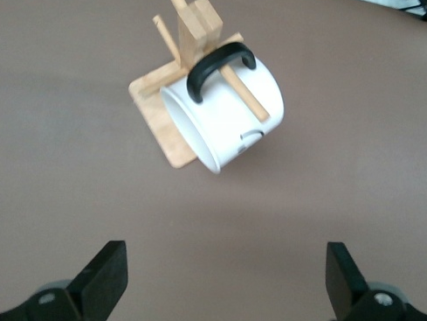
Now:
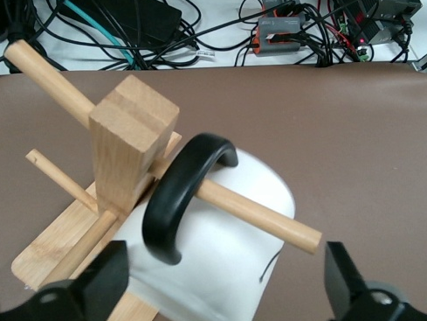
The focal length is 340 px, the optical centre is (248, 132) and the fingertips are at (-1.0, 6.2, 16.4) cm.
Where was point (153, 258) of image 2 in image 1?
[188, 95]
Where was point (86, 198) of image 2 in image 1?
[178, 56]
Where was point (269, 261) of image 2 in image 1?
[252, 129]
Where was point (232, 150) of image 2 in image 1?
[251, 58]
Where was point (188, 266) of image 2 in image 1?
[204, 108]
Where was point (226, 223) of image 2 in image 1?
[233, 96]
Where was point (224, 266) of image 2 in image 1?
[225, 117]
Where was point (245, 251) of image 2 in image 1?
[239, 115]
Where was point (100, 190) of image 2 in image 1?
[180, 52]
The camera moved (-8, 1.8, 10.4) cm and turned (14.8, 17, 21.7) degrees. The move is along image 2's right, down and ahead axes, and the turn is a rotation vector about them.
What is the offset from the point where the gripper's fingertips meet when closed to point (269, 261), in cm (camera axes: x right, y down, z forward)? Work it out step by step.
Same point in image 1: (252, 129)
Lens distortion: small
Without the rotation = (252, 129) rotated by (-14.8, -17, -21.7) degrees = (165, 238)
Shift in x = 165 - 269 = -104 px
Pixels from centre = 165 - 248 = -83 px
Depth = (focal length · move right - pixels from centre · move ahead) / shift = (340 · (-8) - (-83) · 10.4) / (-104) = (-2720 - (-863.2)) / (-104) = -1856.8 / (-104) = 17.9 cm
Right of the camera = (x - centre x) · depth / focal length = (269 - 248) · 17.9 / 340 = 1.1 cm
Down from the camera = (y - centre y) · depth / focal length = (261 - 132) · 17.9 / 340 = 6.8 cm
From the fingertips = (right, down, depth) - fingertips = (1.1, 6.8, 17.9) - (-1.0, 6.2, 16.4) = (2.1, 0.6, 1.5) cm
Would the fingertips close on that exact spot? maybe
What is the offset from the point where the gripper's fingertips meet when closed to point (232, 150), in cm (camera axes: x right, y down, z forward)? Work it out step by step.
Same point in image 1: (251, 58)
Lens distortion: small
Without the rotation = (251, 58) rotated by (-14.8, -17, -21.7) degrees = (138, 168)
Shift in x = 138 - 232 = -94 px
Pixels from centre = 138 - 248 = -110 px
Depth = (focal length · move right - pixels from centre · move ahead) / shift = (340 · (-8) - (-110) · 10.4) / (-94) = (-2720 - (-1144)) / (-94) = -1576 / (-94) = 16.8 cm
Right of the camera = (x - centre x) · depth / focal length = (232 - 248) · 16.8 / 340 = -0.8 cm
Down from the camera = (y - centre y) · depth / focal length = (150 - 132) · 16.8 / 340 = 0.9 cm
From the fingertips = (right, down, depth) - fingertips = (-0.8, 0.9, 16.8) - (-1.0, 6.2, 16.4) = (0.2, -5.3, 0.4) cm
Would the fingertips close on that exact spot? no
